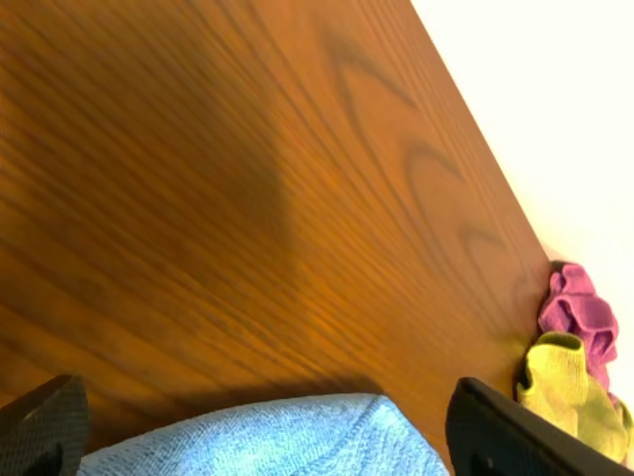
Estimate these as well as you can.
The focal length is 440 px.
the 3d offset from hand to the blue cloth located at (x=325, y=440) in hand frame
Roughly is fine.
3 centimetres right / 10 centimetres down / 8 centimetres forward

